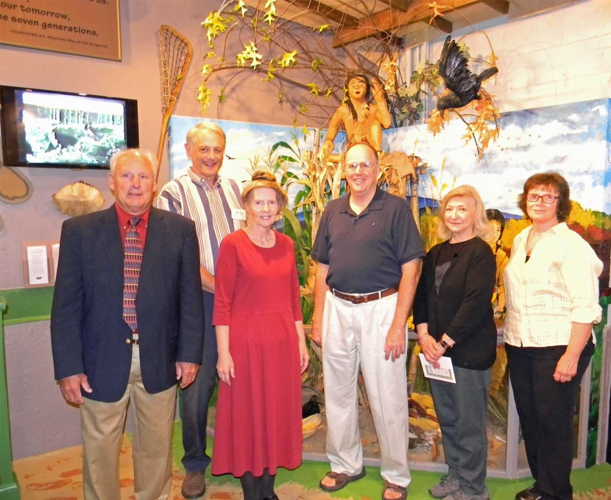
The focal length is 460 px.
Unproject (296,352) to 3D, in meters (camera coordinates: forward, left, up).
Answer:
(2.05, 0.04, -0.45)

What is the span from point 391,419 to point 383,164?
1.75 m

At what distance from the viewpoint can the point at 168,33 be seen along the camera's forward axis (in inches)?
122

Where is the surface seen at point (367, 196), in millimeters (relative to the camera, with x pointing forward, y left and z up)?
(2297, -306, 265)

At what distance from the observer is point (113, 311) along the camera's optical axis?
175cm

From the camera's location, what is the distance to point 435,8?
307 cm

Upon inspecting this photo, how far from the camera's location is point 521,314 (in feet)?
6.97

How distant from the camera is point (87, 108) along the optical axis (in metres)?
2.75

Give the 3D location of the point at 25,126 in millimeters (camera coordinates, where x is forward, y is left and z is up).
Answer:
(2580, 1559, 689)

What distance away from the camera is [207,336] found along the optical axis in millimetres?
2357

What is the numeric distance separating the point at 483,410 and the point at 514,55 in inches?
95.3

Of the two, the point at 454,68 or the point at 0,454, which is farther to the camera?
the point at 454,68

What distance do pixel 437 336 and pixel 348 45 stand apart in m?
2.86

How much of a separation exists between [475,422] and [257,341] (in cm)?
110

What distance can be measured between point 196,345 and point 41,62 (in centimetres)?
196

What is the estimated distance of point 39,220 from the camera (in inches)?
107

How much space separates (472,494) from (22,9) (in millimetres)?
3482

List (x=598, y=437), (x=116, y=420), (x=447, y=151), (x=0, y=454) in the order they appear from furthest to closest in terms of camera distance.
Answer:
(x=447, y=151)
(x=598, y=437)
(x=0, y=454)
(x=116, y=420)

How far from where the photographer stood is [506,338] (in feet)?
7.34

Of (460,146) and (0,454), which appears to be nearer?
(0,454)

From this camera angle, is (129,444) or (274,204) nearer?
(274,204)

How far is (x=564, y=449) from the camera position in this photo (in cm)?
210

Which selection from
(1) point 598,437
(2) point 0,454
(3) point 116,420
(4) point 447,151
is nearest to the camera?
(3) point 116,420
